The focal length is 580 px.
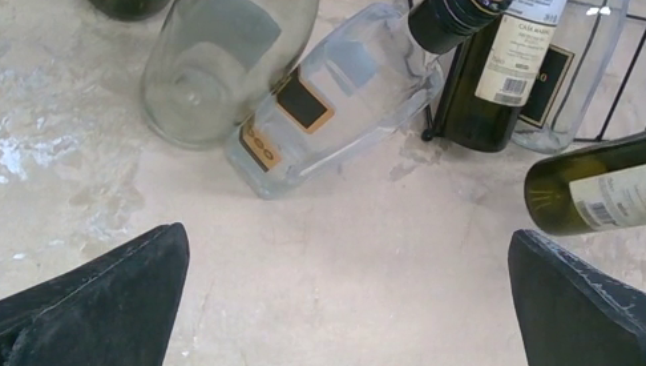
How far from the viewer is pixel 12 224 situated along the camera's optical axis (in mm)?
396

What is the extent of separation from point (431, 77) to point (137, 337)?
236 mm

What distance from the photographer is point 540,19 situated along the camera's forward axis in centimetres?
47.0

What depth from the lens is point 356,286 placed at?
49.5 centimetres

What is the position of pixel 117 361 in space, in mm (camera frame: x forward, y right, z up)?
(111, -37, -32)

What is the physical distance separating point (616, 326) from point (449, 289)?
0.463 m

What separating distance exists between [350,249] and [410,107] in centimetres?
19.8

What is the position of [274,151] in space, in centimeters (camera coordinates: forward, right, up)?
(40.9, -3.3, 2.3)

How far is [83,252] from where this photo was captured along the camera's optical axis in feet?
1.348

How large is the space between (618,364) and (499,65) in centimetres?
44.2

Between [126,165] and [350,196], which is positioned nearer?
[126,165]

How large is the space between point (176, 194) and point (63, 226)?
0.079 metres

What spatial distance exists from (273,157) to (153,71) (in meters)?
0.103

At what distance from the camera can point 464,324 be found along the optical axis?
53.3cm

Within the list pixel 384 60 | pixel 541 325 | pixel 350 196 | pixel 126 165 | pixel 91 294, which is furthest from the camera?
pixel 350 196

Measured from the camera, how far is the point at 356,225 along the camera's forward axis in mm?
510

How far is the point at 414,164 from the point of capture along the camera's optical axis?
1.815 ft

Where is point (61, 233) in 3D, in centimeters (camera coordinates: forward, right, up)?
(40.7, -17.6, -3.3)

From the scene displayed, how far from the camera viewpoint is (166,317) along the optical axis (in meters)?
0.139

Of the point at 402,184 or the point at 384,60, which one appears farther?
the point at 402,184

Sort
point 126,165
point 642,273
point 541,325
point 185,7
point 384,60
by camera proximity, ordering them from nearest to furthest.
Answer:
point 541,325
point 384,60
point 185,7
point 126,165
point 642,273

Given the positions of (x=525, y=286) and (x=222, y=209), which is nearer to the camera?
(x=525, y=286)

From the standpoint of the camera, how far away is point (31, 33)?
429 millimetres
